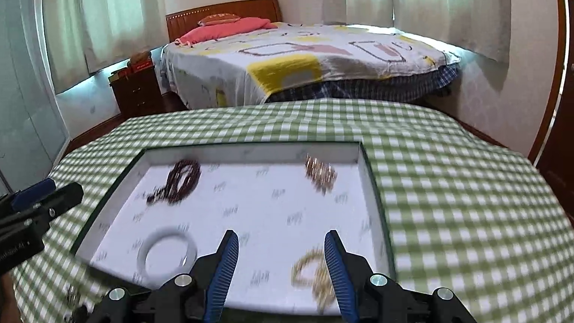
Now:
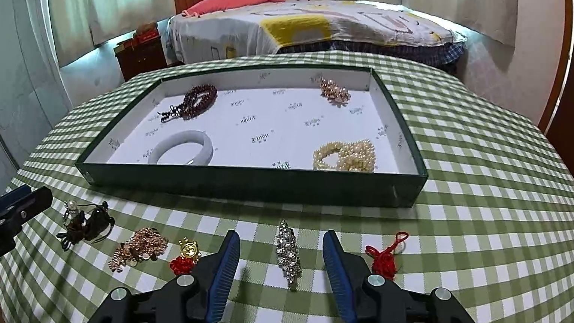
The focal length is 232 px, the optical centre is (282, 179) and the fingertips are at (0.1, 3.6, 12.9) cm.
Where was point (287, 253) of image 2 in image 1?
out of view
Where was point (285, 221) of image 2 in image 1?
out of view
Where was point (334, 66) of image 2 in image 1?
[319, 141]
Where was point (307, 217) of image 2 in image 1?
out of view
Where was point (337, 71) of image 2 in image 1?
[322, 147]
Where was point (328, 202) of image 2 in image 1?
[303, 318]
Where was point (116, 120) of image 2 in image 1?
[104, 200]
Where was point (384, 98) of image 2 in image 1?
[371, 185]
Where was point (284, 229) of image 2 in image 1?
out of view
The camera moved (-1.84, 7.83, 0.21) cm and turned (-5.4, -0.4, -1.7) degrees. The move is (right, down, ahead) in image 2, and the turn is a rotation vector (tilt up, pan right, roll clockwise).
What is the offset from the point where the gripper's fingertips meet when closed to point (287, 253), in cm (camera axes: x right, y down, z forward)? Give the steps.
Match in image 1: out of view, so can't triangulate
Estimated depth ≈ 13.7 cm
Right of the camera ≈ 0.3 cm
Down from the camera ≈ 4.6 cm
From the fingertips = (right, down, depth) - fingertips = (0.3, 4.6, 13.7) - (0.1, 3.6, 12.9) = (0.2, 1.0, 0.8) cm
If I closed now, would that point be between the fingertips? maybe
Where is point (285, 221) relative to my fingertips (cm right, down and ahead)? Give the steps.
Match in image 1: out of view, so can't triangulate
Estimated depth ≈ 15.8 cm
Right of the camera = (x - centre x) * depth / focal length = (285 - 282) * 15.8 / 232 = 0.2 cm
Down from the camera = (y - centre y) * depth / focal length = (221 - 179) * 15.8 / 232 = 2.9 cm
From the fingertips = (right, down, depth) - fingertips = (0.2, 2.9, 15.8) - (0.1, 3.6, 12.9) = (0.1, -0.7, 2.9) cm
If I closed now, would that point be between the fingertips? no
